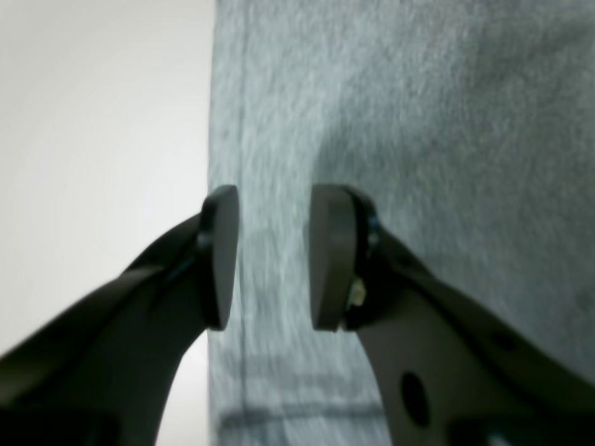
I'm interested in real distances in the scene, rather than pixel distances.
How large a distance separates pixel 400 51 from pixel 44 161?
23.2 cm

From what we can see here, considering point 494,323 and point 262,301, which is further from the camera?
point 262,301

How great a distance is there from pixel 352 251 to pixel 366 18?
17.2 centimetres

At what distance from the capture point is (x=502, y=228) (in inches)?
7.77

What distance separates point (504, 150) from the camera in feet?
0.649

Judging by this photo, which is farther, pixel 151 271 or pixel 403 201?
pixel 403 201

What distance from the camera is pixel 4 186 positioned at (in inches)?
8.34

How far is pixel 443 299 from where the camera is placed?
0.072 m

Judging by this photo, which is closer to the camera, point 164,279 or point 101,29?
point 164,279

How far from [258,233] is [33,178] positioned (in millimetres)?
151

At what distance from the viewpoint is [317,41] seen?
20.3 cm

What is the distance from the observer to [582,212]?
19.5 cm

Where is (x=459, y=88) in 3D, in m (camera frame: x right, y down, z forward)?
(0.094, -0.078, 0.199)

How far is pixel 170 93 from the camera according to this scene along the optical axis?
207 mm

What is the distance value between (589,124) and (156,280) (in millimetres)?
242

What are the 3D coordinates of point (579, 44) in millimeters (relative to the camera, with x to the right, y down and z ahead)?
(162, -103, 197)

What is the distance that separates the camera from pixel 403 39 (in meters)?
0.200

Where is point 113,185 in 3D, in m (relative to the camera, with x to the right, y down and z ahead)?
(-0.116, -0.023, 0.208)

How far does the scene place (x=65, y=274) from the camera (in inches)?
8.26

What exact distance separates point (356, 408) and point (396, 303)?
152mm

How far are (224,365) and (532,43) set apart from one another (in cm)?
26.4
